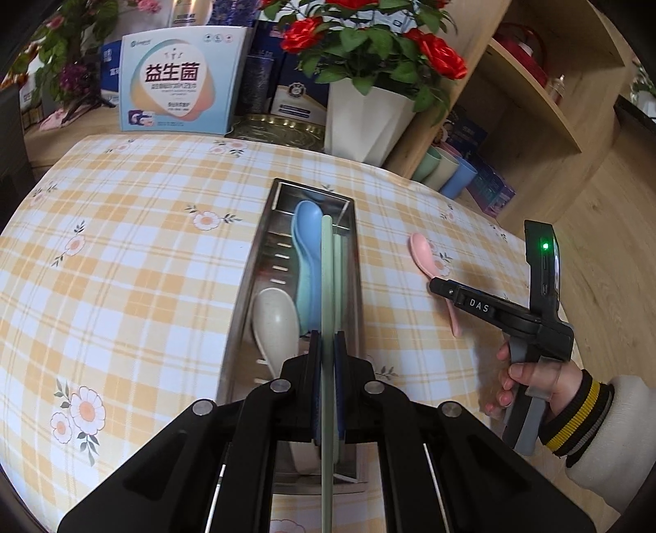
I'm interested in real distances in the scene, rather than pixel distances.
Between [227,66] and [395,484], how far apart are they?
540 mm

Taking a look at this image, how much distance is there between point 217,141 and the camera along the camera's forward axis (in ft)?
1.184

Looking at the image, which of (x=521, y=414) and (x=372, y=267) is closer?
(x=521, y=414)

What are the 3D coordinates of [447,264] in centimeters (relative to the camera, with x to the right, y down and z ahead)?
(18.3, -1.3, 35.0)

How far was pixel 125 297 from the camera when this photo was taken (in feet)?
0.561

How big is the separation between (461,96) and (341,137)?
1.695 ft

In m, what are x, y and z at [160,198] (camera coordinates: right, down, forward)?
(-0.201, -0.090, 0.249)

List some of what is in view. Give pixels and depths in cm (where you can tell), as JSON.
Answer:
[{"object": "blue spoon", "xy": [308, 246], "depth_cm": 24.7}, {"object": "cream spoon", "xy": [275, 324], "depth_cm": 19.2}, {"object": "thin pale green stick", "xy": [327, 267]}, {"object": "pink spoon", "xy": [424, 256], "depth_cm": 31.7}, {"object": "metal tray", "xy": [246, 295], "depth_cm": 17.3}, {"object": "light blue box", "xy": [181, 78], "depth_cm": 31.0}]

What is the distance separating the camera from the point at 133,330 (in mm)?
159

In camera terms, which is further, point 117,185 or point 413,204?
point 413,204

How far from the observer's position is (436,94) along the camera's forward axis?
278mm

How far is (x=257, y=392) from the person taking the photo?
7.5cm

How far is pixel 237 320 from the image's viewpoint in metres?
0.159

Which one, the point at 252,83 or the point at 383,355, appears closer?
the point at 383,355

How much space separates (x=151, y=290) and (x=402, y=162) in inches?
17.92

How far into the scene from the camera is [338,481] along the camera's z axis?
12.2cm

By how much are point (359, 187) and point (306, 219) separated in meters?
0.167

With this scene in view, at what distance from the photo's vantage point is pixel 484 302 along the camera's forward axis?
7.33 inches
